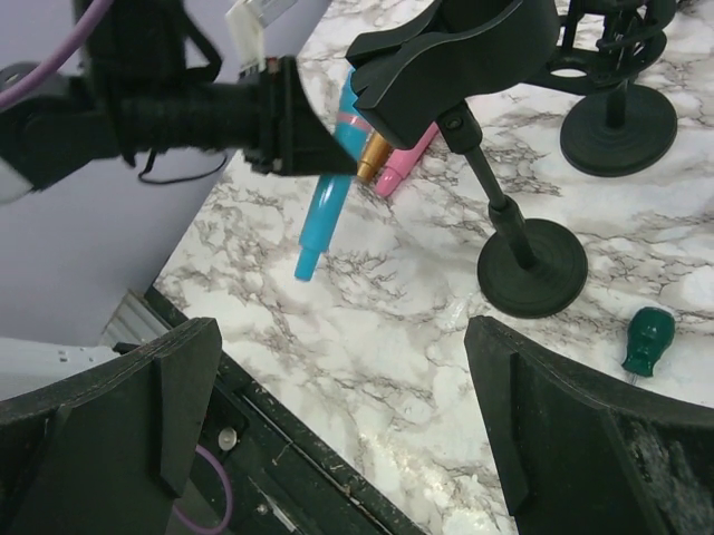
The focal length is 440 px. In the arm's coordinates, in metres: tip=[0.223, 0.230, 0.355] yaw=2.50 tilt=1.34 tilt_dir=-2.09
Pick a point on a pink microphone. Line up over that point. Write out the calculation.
Pink microphone: at (399, 164)
Where the gripper would land: (517, 421)
Gap right in the image ≈ -0.090 m
Gap up in the image ≈ 0.318 m
Image right, in the arm's axes = (cos(yaw), sin(yaw)) = (cos(2.50), sin(2.50)) = (-0.801, 0.598)
Image up, in the arm's axes = (-sin(yaw), cos(yaw)) = (-0.598, -0.801)
Move = gap right · image right + gap up · image up = -0.090 · (-0.801, 0.598) + 0.318 · (-0.598, -0.801) = (-0.118, -0.309) m
New position = tip + move = (0.223, 0.230) + (-0.118, -0.309) = (0.105, -0.079) m
Distance to move = √((-0.118)² + (-0.309)²) = 0.331 m
Already lined up (within 0.02 m)? 0.331 ≥ 0.02, so no
